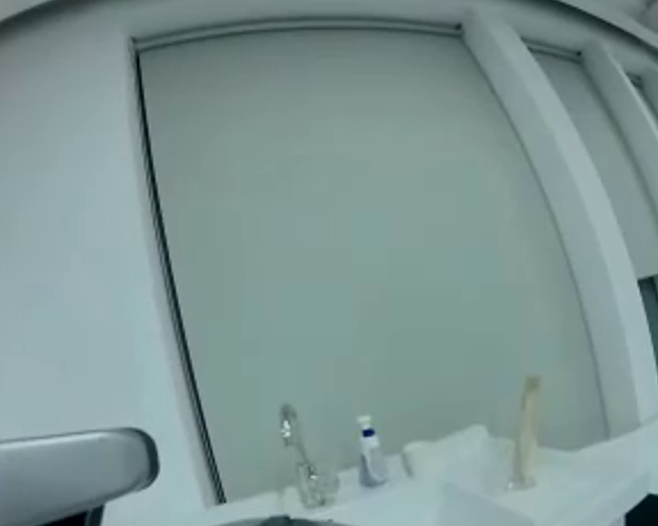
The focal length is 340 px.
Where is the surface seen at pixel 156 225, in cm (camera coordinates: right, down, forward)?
(-51.5, -13.1, 99.6)

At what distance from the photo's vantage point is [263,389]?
2.929 feet

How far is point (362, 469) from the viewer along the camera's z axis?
2.224ft

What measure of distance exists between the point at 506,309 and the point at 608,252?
0.507 meters

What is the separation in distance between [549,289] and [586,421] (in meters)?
0.540

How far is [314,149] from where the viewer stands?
120.5 centimetres

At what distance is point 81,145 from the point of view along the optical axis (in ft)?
2.865

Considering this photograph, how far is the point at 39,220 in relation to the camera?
0.778 meters

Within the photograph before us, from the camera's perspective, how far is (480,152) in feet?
4.526

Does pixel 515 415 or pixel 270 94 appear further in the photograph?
pixel 270 94

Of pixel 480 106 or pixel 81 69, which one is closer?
pixel 81 69

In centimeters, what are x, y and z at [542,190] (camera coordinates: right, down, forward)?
(90.3, -34.1, 139.4)

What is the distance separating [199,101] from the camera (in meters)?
1.194

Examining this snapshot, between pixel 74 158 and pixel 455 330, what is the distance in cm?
125.9

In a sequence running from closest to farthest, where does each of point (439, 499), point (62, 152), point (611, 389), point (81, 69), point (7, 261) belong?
point (439, 499)
point (7, 261)
point (62, 152)
point (81, 69)
point (611, 389)

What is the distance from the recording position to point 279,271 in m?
1.026

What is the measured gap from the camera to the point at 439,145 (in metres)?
1.340

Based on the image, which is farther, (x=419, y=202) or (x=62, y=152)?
(x=419, y=202)

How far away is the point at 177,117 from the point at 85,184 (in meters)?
0.444

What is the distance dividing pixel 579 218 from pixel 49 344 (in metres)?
1.795

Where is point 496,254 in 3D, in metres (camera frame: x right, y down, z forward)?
(0.609, -0.048, 1.220)

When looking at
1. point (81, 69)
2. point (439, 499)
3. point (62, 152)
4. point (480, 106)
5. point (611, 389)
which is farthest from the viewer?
point (480, 106)

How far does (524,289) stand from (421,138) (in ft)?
2.228
